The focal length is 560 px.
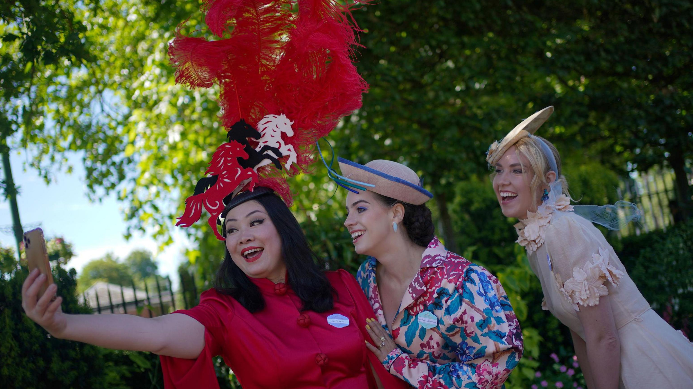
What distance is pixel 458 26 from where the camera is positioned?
658 cm

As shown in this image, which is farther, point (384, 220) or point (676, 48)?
point (676, 48)

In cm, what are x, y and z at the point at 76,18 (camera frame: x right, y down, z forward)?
(-202, -132, 428)

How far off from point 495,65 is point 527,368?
3.82 meters

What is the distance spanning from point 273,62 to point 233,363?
51.4 inches

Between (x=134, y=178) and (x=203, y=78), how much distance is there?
17.0ft

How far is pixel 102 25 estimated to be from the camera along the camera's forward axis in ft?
20.2

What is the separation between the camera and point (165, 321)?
200 centimetres

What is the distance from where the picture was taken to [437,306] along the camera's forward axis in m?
2.45

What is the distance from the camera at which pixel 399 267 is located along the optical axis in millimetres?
2628

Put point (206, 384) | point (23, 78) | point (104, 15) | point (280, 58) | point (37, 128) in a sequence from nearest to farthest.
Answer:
point (206, 384), point (280, 58), point (23, 78), point (37, 128), point (104, 15)

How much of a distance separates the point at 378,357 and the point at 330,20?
4.88 ft

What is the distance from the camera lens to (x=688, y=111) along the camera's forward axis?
6.09 m

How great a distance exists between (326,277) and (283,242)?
30cm

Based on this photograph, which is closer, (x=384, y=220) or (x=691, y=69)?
(x=384, y=220)

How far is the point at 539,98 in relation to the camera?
6444 mm

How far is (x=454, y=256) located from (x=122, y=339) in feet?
4.74

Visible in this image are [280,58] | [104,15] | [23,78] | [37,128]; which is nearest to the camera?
[280,58]

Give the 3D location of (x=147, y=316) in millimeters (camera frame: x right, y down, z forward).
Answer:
(-1719, 1054, 4868)

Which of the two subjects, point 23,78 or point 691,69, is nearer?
point 23,78

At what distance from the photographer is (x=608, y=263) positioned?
2.29 metres

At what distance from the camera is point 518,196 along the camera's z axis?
253 cm

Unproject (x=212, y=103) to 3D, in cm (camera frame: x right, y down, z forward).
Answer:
(-159, -108, 673)
